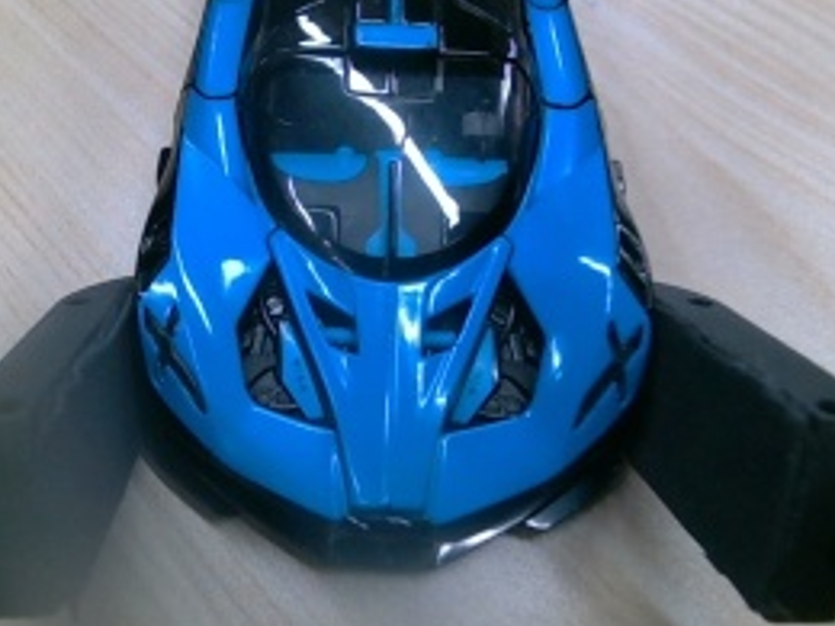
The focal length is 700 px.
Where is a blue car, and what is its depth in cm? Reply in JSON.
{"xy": [396, 293], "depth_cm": 7.8}
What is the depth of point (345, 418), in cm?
8.3
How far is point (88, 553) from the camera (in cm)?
7.3
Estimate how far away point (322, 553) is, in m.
0.085
